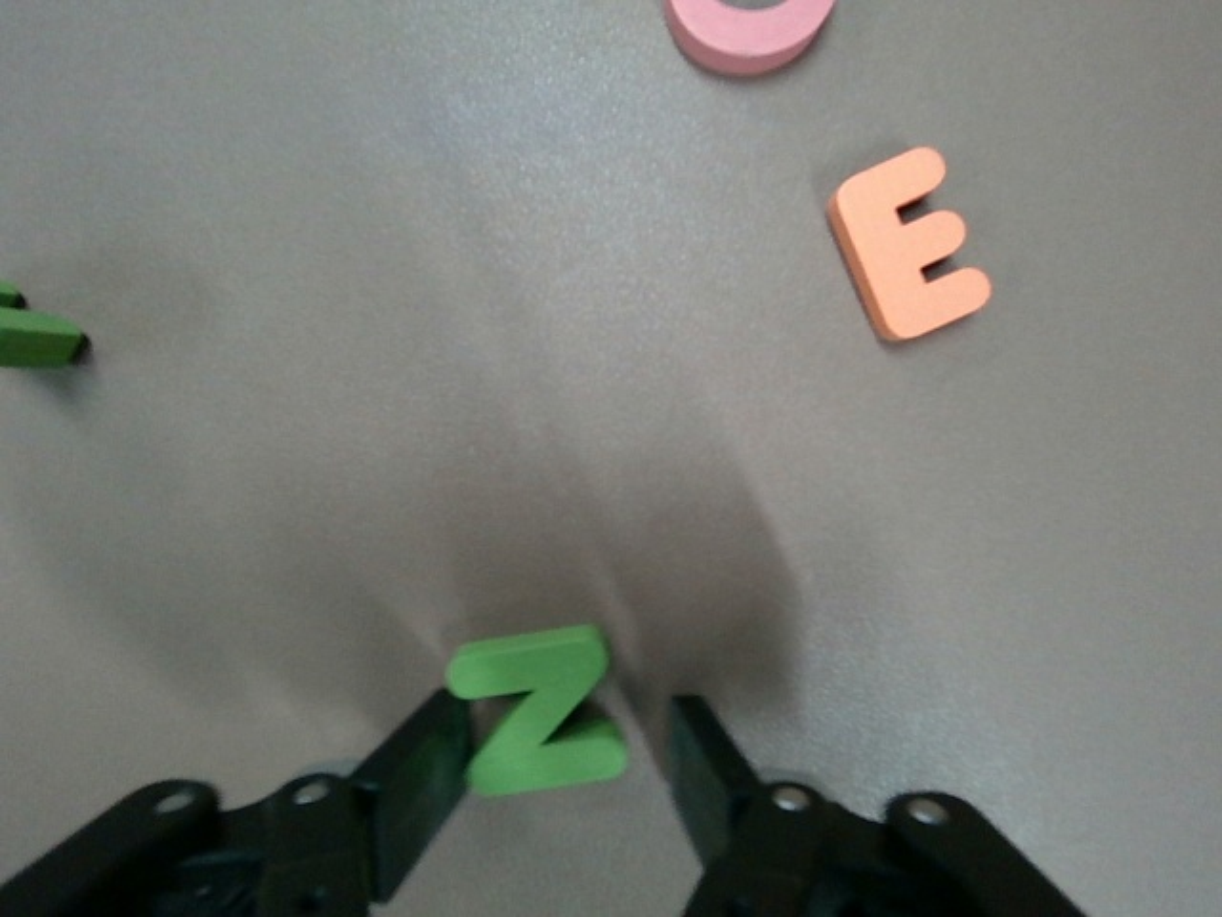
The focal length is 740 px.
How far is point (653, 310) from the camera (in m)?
0.144
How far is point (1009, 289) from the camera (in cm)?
14.3
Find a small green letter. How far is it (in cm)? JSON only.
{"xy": [554, 667], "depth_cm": 14.1}
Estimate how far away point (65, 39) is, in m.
0.141
